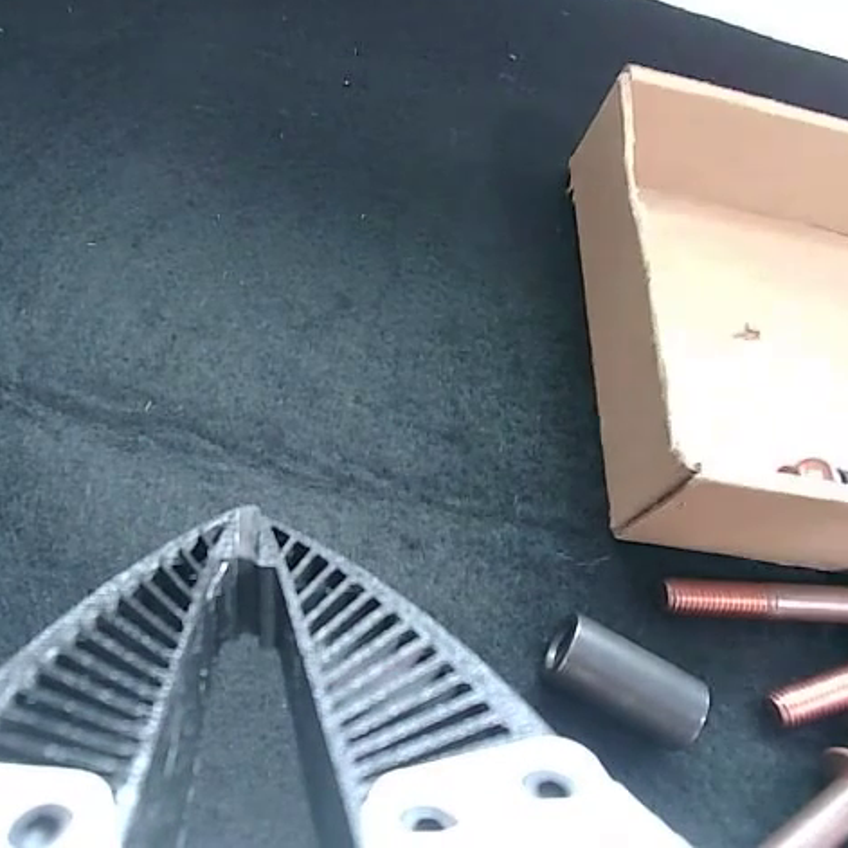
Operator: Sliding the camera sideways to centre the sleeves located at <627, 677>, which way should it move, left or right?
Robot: right
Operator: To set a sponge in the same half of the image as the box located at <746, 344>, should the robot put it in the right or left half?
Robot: right
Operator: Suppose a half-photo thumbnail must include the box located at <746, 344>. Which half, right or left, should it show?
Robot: right
